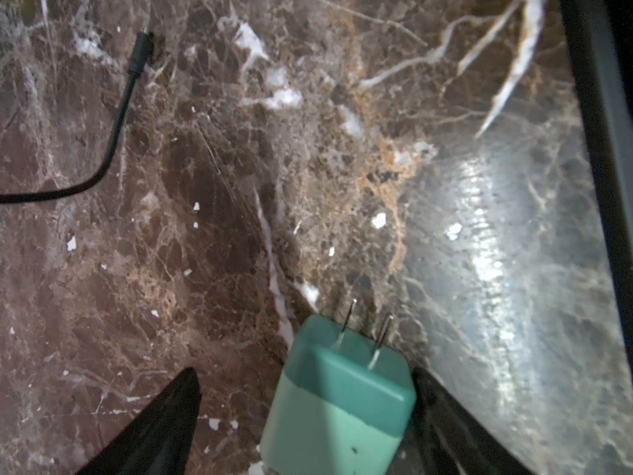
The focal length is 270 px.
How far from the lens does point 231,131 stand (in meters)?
0.116

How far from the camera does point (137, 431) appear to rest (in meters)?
0.065

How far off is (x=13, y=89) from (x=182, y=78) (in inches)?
4.47

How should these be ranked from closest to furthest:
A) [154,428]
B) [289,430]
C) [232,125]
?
[154,428] → [289,430] → [232,125]

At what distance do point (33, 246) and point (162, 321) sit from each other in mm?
92

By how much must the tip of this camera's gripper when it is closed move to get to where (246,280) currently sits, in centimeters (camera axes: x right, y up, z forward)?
(-2.6, 3.0, 2.1)

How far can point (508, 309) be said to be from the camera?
0.324 ft

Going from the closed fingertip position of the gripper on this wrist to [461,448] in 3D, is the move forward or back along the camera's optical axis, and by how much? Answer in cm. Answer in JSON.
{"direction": "back", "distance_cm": 2.6}

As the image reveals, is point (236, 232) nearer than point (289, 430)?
No

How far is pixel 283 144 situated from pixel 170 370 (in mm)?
113

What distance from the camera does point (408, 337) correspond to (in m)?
0.105

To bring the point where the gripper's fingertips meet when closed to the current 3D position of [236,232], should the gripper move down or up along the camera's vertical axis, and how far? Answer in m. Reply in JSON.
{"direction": "up", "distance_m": 0.050}

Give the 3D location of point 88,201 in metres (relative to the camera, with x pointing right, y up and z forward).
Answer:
(-0.120, 0.018, 0.133)

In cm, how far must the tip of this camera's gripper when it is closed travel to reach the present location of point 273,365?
2.5

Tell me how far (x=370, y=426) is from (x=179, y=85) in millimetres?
150

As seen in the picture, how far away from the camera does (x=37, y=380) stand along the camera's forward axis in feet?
0.469

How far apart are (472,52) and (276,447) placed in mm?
147

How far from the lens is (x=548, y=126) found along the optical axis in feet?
0.310

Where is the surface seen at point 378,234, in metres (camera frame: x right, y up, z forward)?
(0.024, 0.001, 0.106)

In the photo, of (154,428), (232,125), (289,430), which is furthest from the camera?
(232,125)

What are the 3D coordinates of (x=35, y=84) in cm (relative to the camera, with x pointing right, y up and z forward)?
(-15.7, 8.0, 13.7)

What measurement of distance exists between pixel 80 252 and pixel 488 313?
0.191 meters

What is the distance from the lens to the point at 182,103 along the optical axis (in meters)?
0.120

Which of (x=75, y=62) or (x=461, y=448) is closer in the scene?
(x=461, y=448)

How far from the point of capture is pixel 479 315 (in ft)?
0.330

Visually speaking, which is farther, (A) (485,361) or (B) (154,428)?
(A) (485,361)

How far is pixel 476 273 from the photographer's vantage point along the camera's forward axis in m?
0.100
